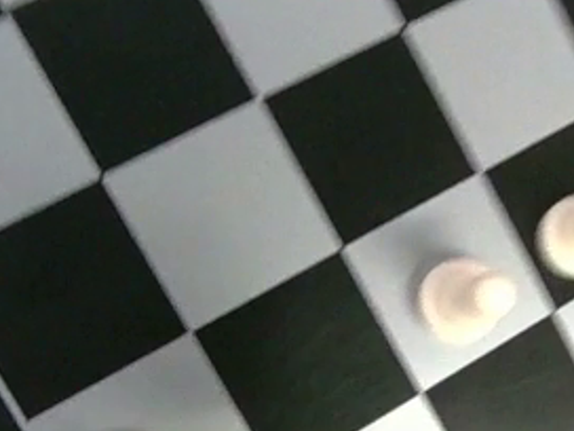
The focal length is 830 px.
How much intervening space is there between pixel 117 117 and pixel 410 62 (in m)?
0.055

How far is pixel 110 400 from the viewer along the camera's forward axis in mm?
149

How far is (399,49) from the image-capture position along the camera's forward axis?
6.35 inches

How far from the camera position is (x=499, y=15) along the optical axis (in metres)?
0.164

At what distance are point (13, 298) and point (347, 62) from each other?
0.073 m

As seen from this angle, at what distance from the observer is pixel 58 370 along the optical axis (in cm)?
14.9

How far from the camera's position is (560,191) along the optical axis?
0.529 ft

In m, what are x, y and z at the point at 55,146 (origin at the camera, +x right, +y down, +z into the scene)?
(-0.039, -0.011, 0.153)

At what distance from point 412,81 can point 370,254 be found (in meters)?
0.035

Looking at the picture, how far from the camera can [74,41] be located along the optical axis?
0.511 feet

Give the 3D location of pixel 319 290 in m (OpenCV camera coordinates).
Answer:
(0.006, 0.014, 0.155)

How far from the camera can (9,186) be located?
0.152m

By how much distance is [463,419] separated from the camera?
6.09 inches

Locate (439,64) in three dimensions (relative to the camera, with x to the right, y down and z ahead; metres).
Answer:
(0.030, -0.029, 0.162)

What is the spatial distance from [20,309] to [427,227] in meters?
0.074

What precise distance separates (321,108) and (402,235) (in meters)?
0.028

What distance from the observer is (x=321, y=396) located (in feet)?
0.501

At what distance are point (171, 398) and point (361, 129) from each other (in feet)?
0.198
